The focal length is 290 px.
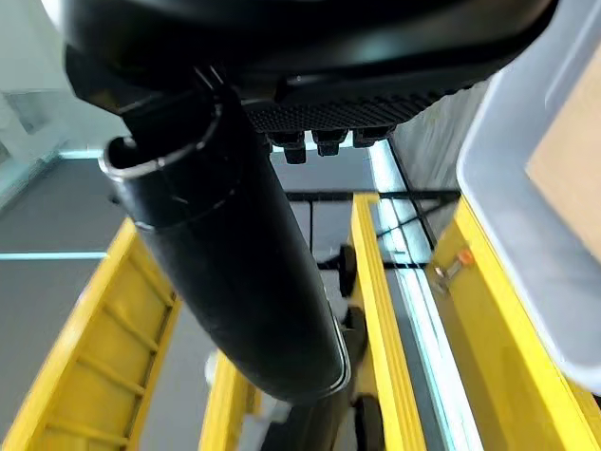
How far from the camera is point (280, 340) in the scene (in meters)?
0.069

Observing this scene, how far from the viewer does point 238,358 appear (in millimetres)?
76

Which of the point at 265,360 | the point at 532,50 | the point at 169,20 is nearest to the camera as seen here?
the point at 169,20

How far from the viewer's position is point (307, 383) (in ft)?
0.262

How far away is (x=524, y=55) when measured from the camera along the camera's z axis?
356 mm

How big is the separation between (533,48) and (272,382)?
1.557ft

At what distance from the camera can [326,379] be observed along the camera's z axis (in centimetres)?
8.3

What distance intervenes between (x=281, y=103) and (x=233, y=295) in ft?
0.134

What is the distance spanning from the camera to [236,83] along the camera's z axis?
0.051 meters

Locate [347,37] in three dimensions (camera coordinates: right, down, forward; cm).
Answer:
(0.7, -2.8, 4.3)

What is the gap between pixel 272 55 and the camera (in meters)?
0.045

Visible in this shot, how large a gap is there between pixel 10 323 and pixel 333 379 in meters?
1.914

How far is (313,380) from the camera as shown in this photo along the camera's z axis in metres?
0.081

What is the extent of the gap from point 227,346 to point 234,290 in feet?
0.076

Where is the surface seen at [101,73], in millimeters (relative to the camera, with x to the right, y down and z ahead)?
(-31, -23, 45)

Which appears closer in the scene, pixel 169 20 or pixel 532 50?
pixel 169 20

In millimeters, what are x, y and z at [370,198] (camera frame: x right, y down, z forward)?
(211, -80, 855)

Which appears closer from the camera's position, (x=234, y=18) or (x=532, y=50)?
(x=234, y=18)

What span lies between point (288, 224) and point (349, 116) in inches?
1.15

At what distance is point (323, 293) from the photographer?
0.254 feet

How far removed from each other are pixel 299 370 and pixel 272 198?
4.9 cm

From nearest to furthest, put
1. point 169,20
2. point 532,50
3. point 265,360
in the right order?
point 169,20 → point 265,360 → point 532,50

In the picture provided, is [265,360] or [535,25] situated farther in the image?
[265,360]
